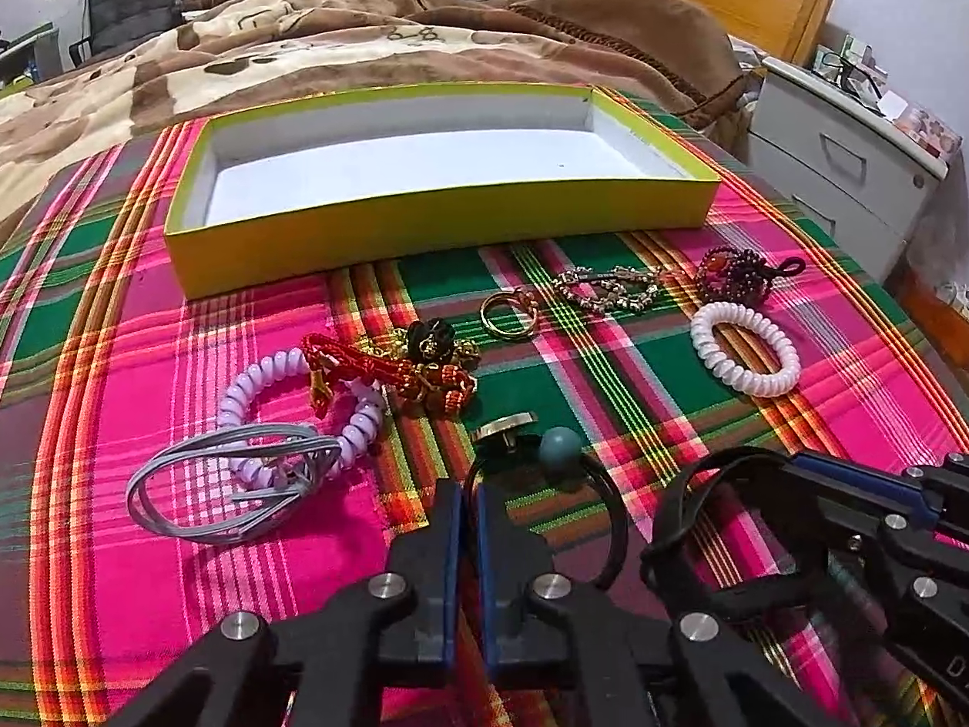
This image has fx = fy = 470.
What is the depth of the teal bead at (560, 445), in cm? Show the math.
True size ~ 1.5 cm
Endpoints: (556, 475), (564, 427)
Size in pixels = sqrt((564 - 556)**2 + (475 - 427)**2) = 49 px
Depth = focal length * true size / size in pixels = 470 * 1.5 / 49 = 14.4 cm
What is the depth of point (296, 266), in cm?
18.4
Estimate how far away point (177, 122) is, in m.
0.449
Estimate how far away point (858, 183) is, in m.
0.588
